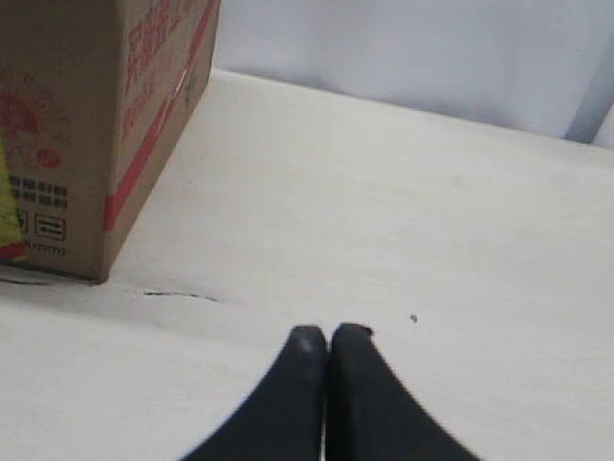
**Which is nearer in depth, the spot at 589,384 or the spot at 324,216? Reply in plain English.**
The spot at 589,384, I think.

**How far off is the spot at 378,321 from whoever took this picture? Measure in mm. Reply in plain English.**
The spot at 378,321 sits about 397mm away.

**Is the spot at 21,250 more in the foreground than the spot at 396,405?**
nope

